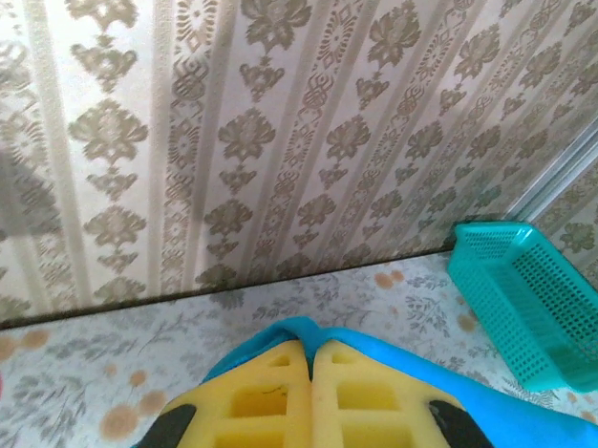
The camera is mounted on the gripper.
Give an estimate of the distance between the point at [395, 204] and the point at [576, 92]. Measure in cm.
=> 35.4 centimetres
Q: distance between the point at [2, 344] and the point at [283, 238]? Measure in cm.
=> roughly 39.5 centimetres
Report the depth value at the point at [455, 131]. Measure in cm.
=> Looks like 56.8 centimetres.
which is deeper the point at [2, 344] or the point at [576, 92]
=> The farther one is the point at [576, 92].
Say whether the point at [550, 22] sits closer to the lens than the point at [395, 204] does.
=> yes
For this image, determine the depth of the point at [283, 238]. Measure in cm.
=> About 60.1 centimetres.
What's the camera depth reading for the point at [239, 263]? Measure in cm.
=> The point at [239, 263] sits about 60.5 centimetres away.
